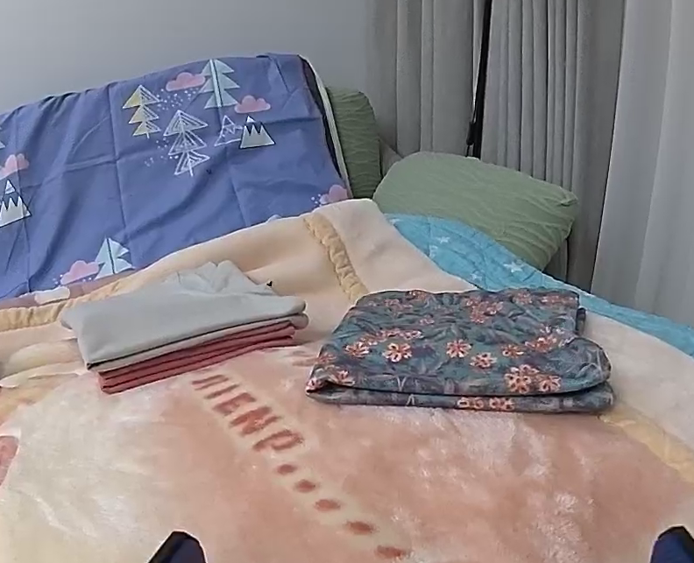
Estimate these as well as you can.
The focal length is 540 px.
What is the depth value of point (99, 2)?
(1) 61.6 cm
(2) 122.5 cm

(2)

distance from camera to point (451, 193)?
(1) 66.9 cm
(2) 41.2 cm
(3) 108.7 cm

(3)

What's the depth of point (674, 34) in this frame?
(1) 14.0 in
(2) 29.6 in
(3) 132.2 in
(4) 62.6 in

(2)

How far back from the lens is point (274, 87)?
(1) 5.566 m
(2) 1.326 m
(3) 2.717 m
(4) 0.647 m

(2)

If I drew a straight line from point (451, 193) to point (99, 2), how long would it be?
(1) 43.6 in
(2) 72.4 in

(1)

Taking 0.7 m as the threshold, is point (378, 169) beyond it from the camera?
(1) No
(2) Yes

(2)

